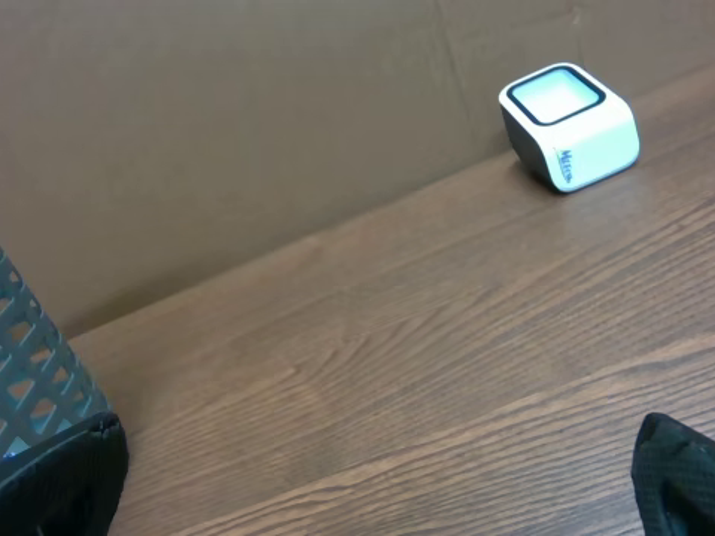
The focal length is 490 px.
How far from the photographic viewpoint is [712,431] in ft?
0.756

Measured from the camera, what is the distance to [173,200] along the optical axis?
2.072ft

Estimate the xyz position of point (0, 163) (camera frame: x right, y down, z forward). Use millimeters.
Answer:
(-438, -129, 601)

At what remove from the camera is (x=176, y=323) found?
1.914ft

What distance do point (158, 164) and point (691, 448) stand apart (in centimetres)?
63.3

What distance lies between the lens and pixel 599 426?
25.7 cm

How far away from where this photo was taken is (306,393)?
381 millimetres

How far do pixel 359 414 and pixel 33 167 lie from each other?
534 millimetres

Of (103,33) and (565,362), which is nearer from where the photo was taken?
(565,362)

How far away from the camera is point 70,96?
0.566 meters

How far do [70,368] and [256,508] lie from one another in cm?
18.2

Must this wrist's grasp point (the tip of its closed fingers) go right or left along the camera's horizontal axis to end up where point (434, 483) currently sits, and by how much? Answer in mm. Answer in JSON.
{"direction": "right", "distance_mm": 41}

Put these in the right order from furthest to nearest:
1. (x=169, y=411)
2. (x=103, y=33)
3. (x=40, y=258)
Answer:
(x=40, y=258) > (x=103, y=33) > (x=169, y=411)

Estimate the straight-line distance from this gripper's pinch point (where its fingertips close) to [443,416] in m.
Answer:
0.227

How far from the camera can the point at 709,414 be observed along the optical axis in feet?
0.780

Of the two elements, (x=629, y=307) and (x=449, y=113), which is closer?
(x=629, y=307)

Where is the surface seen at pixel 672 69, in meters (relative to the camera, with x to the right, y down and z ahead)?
(0.385, -0.243, 0.575)

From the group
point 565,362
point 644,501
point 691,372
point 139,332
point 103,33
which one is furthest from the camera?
point 139,332

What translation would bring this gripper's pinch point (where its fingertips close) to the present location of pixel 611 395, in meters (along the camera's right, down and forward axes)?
(0.143, 0.038, 0.174)

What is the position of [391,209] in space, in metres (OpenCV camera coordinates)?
(0.042, -0.073, 0.602)

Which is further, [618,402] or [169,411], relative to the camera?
[169,411]

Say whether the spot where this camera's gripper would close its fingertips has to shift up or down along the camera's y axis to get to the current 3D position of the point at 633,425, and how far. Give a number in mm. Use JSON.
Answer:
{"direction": "down", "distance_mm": 49}

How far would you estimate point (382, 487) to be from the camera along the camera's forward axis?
0.282 metres

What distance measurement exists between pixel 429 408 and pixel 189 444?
0.200 metres

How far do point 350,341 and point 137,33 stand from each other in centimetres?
41.7

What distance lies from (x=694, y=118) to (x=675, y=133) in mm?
33

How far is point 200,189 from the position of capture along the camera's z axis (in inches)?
24.64
